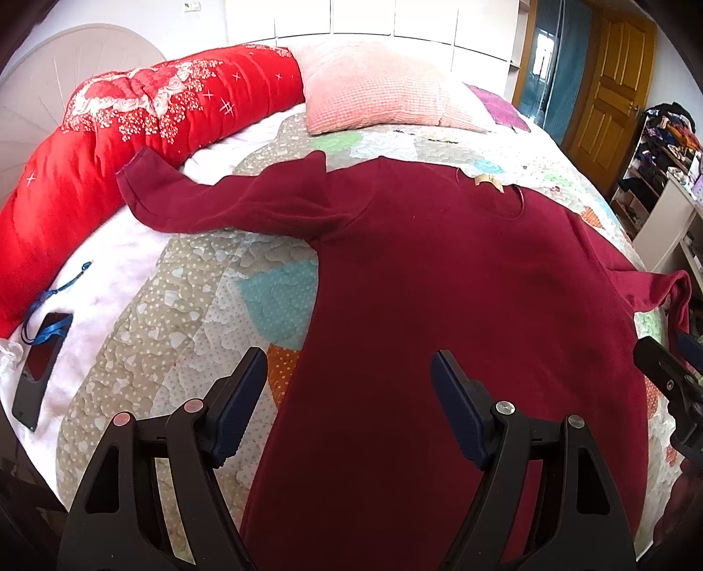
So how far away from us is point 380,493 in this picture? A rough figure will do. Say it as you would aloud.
One hundred twenty-three millimetres
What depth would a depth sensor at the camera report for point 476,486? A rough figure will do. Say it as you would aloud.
One hundred twenty millimetres
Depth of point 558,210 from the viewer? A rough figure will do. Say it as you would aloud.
Two hundred ninety-seven millimetres
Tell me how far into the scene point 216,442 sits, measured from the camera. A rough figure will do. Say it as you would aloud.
Sixty-two millimetres
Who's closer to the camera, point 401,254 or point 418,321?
Point 418,321
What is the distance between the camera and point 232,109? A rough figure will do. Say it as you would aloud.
Three hundred eighty-nine millimetres
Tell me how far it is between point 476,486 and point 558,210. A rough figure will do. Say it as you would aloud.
Three hundred seventy-five millimetres
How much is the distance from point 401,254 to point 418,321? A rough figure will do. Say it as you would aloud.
Sixty-eight millimetres
